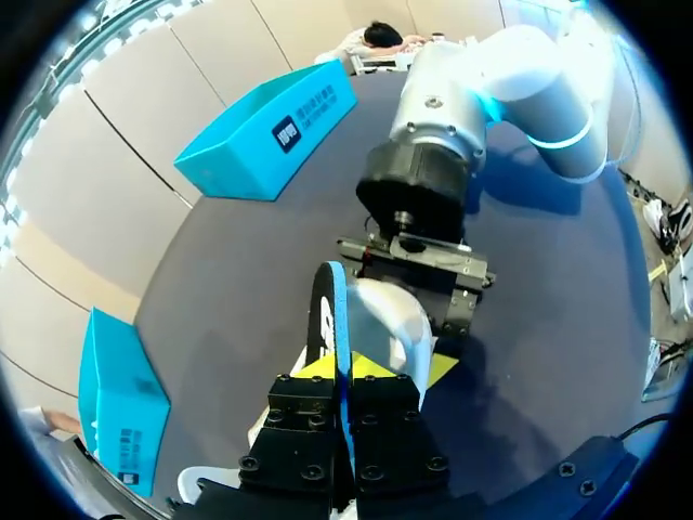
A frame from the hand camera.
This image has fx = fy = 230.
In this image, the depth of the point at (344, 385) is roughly 9.6 cm.
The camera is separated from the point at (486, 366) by 16.5 cm.
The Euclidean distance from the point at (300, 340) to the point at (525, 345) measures 23.6 cm.
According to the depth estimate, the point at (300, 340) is 24.0 cm from the camera.
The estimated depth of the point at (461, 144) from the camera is 15.3 cm.
